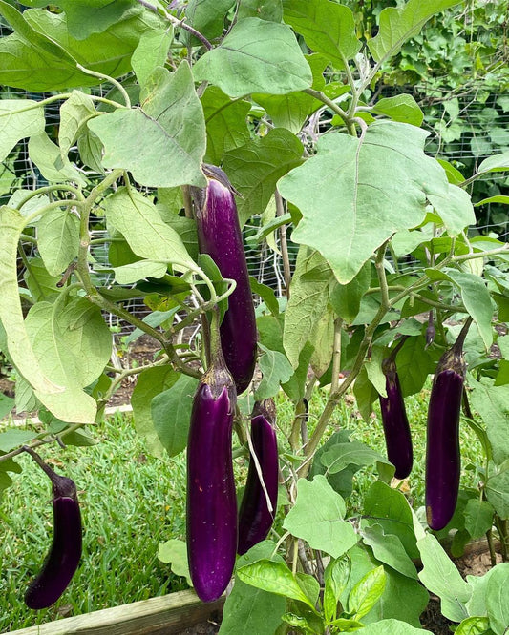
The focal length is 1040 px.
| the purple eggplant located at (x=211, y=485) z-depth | 106 centimeters. |
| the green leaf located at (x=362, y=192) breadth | 15 centimeters. |
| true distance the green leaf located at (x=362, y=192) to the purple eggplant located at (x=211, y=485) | 33 centimeters. |
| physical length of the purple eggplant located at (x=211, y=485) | 24 centimeters. |
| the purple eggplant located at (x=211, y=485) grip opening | 5 centimeters. |
